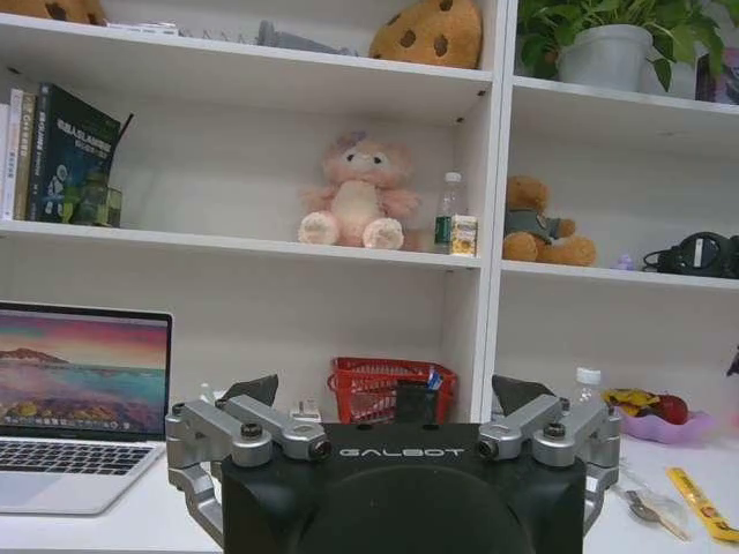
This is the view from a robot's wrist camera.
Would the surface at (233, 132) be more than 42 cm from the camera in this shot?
yes
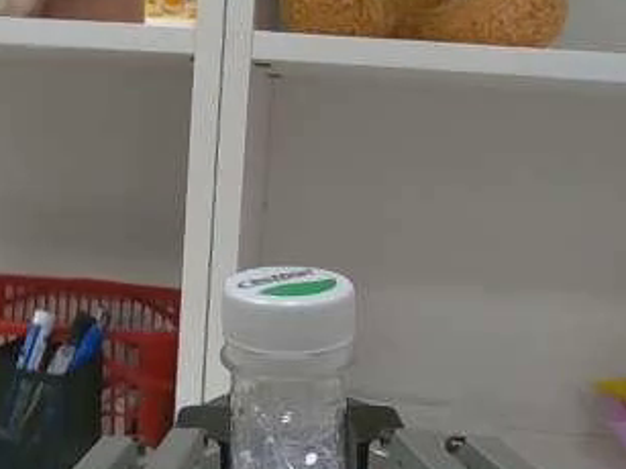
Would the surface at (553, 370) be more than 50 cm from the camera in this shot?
yes
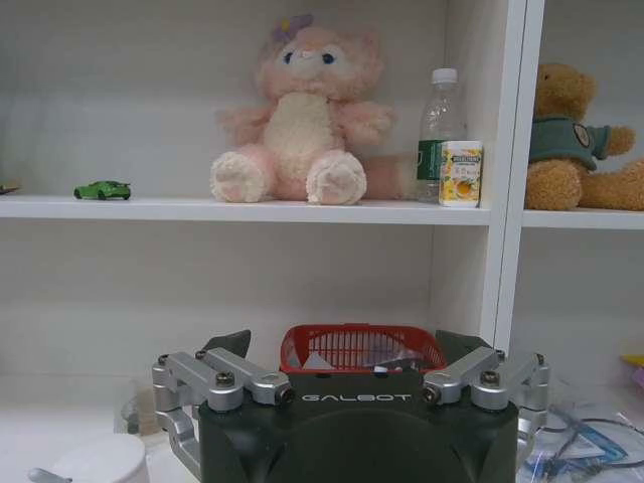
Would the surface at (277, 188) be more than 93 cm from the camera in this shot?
no
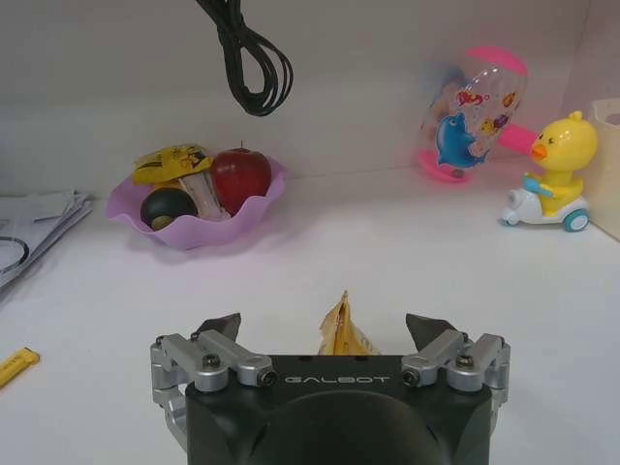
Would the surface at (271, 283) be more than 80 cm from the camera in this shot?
no
